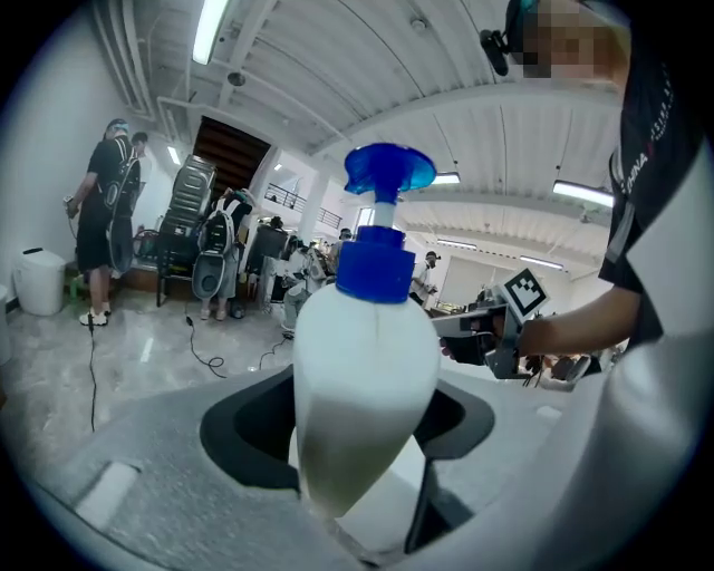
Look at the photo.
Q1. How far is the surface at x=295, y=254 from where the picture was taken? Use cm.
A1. approximately 206.4 centimeters

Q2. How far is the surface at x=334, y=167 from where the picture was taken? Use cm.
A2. approximately 306.0 centimeters

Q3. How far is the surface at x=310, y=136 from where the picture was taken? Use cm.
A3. approximately 232.7 centimeters

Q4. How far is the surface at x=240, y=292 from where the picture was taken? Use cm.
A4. approximately 243.5 centimeters

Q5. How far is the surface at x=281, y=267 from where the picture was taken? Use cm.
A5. approximately 240.3 centimeters

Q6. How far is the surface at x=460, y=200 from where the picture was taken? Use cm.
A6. approximately 268.6 centimeters

